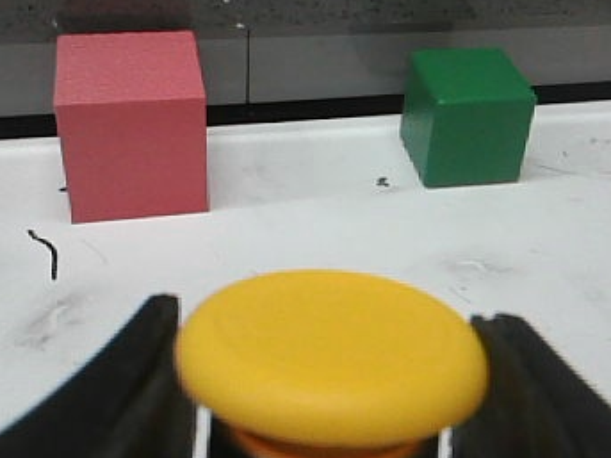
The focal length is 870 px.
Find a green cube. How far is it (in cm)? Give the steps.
Position in the image: (467, 118)
Opposite edges: (468, 49), (468, 184)
Apparent size = 184 - 49 = 135 px
Actual size ~ 6.7 cm
Depth = focal length * actual size / apparent size = 870 * 6.7 / 135 = 43.2 cm
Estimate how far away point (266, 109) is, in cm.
45.6
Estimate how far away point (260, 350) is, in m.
0.10
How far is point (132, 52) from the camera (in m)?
0.38
